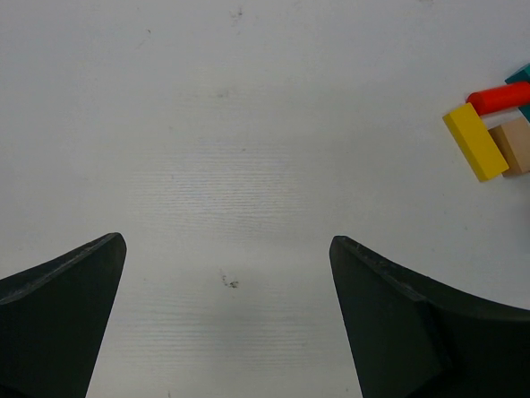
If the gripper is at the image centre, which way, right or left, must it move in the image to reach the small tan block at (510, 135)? right
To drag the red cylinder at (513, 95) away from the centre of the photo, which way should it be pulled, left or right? right
